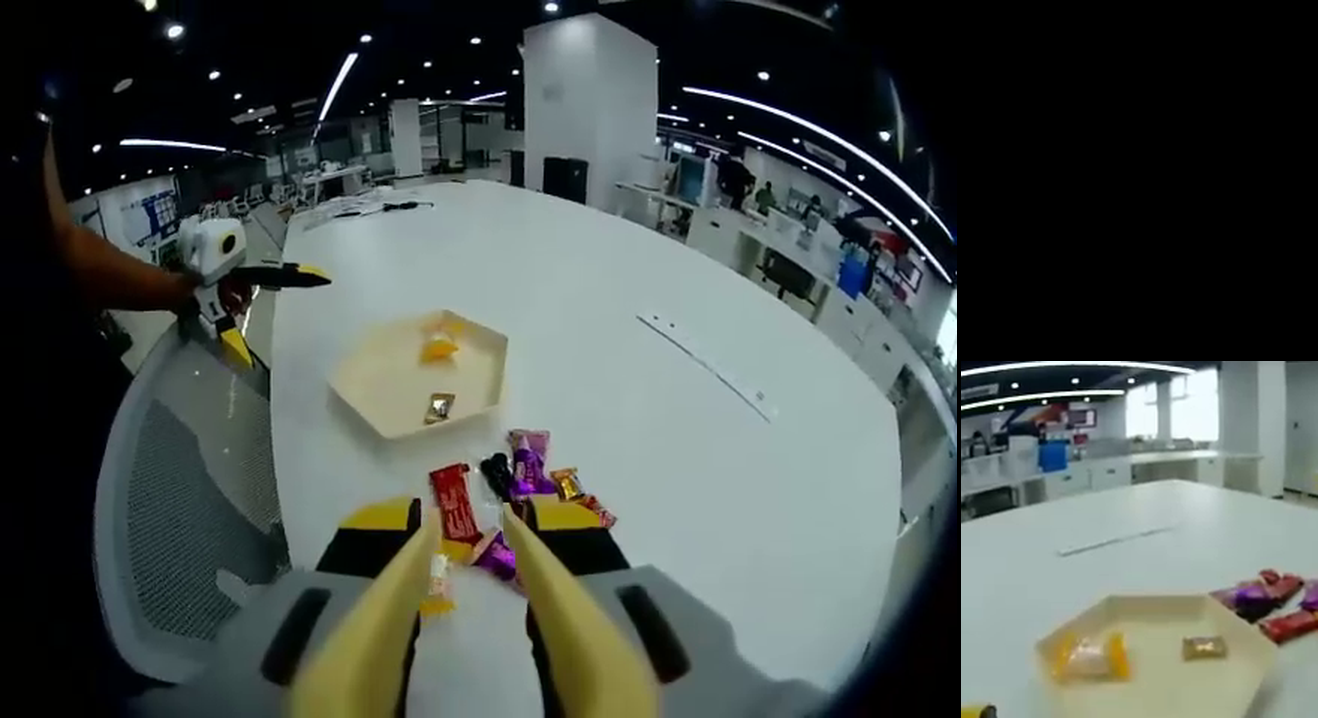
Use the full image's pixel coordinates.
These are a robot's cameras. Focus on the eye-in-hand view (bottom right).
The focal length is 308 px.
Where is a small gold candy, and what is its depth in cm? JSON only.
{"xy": [1202, 648], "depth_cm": 29.8}
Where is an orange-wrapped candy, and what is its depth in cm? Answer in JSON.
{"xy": [1086, 656], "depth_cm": 26.7}
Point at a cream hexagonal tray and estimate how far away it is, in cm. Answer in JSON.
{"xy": [1154, 701], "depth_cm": 24.6}
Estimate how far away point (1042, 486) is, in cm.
226.6
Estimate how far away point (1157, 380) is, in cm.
540.4
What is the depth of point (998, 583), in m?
0.462
